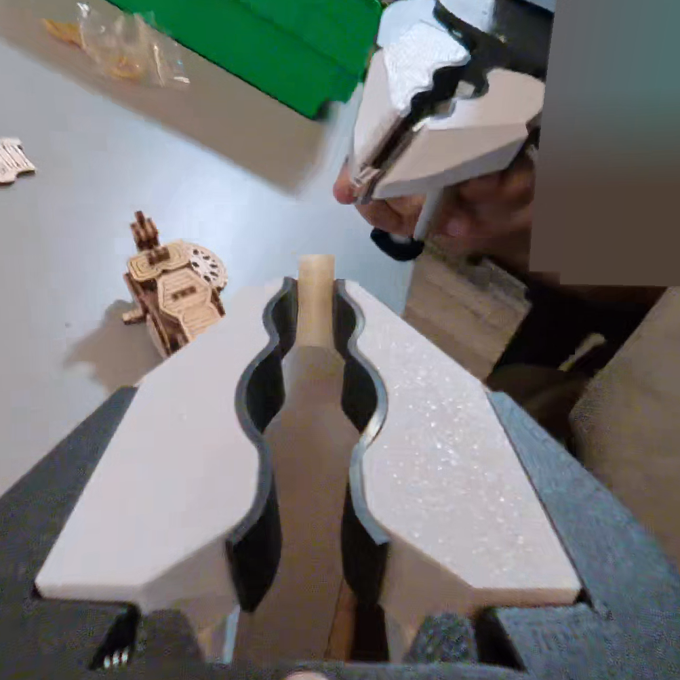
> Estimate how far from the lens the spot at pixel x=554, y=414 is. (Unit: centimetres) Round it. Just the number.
28
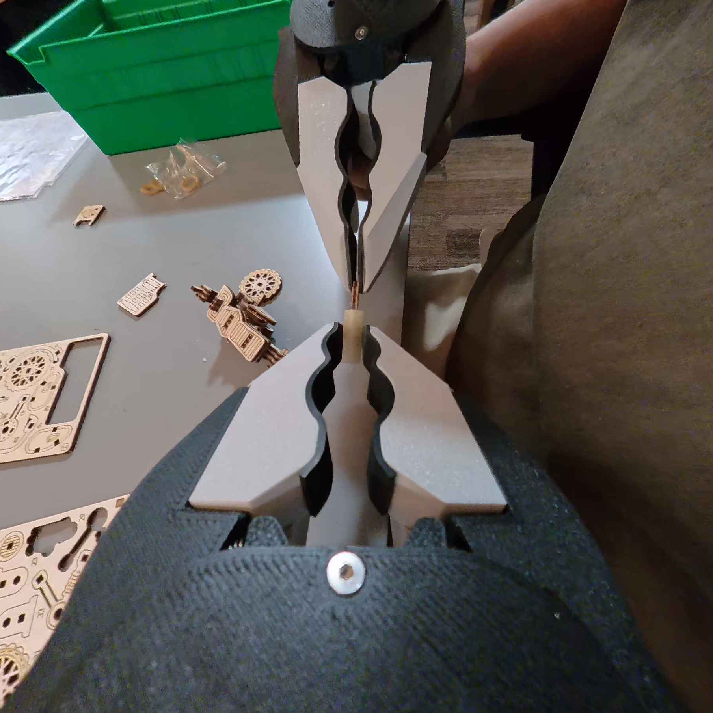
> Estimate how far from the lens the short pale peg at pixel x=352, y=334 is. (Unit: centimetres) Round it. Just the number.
15
